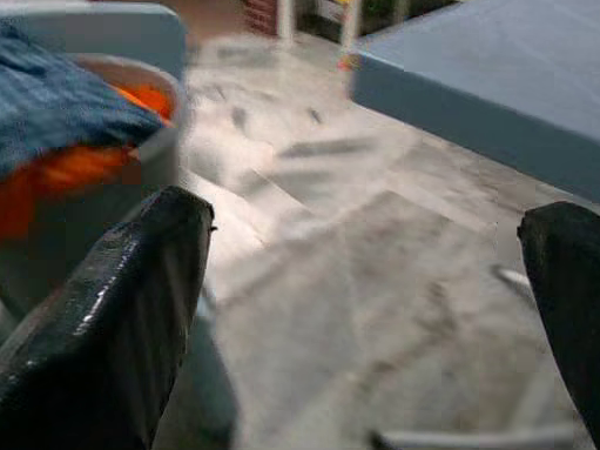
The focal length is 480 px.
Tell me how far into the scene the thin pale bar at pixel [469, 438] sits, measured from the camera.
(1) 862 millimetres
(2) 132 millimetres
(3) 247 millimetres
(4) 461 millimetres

1

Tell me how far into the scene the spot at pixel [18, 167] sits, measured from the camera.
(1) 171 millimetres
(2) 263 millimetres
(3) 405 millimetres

3

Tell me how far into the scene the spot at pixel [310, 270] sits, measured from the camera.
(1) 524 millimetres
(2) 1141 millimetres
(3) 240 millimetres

2

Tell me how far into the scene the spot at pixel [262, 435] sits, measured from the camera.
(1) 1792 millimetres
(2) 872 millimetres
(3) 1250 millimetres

2

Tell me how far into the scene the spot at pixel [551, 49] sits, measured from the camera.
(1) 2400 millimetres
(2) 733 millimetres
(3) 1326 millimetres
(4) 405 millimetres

4

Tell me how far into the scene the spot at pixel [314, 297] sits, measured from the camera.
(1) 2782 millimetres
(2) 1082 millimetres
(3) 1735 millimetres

2

